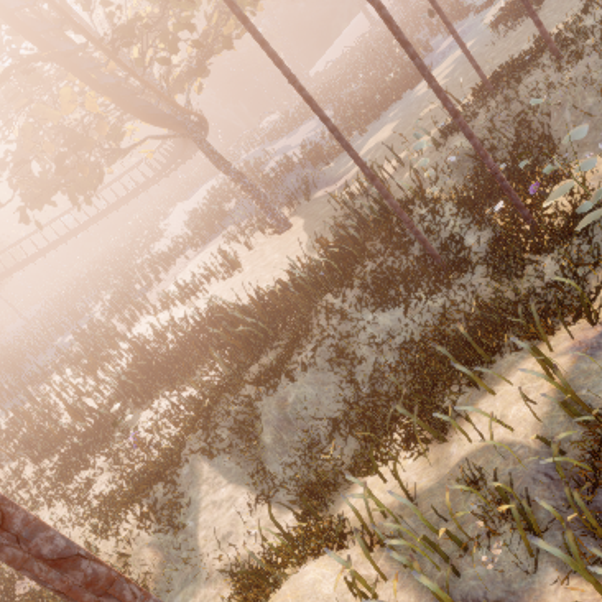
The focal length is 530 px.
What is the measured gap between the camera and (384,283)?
13.4 metres

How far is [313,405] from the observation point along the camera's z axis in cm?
1189

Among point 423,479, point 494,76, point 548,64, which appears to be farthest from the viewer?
point 494,76

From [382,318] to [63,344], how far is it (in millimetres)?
27320

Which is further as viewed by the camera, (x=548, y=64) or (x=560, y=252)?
(x=548, y=64)

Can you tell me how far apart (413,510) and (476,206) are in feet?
32.0

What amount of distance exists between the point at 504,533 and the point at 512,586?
71 cm

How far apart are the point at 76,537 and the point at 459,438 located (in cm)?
1156

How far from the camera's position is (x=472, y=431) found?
27.6 ft

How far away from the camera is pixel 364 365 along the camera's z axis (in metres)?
11.8

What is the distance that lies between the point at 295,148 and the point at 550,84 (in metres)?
27.0

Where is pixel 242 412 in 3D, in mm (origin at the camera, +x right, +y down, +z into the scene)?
(-1477, 2853, 12947)

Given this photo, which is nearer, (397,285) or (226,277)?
(397,285)

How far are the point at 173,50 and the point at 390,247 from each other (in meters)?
12.4

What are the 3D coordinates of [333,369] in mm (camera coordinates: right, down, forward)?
(758, 1704, 12510)

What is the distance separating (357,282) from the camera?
1358cm

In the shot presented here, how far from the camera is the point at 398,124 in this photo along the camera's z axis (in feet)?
88.7

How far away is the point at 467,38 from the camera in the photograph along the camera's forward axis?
1206 inches

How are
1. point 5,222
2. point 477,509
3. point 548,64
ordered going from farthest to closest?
point 5,222 > point 548,64 > point 477,509

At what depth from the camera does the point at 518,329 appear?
9.20 metres

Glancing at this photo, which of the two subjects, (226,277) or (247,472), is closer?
(247,472)

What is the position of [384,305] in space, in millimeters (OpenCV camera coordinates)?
(2018, 187, 13018)

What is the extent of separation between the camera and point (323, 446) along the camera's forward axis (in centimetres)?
1143
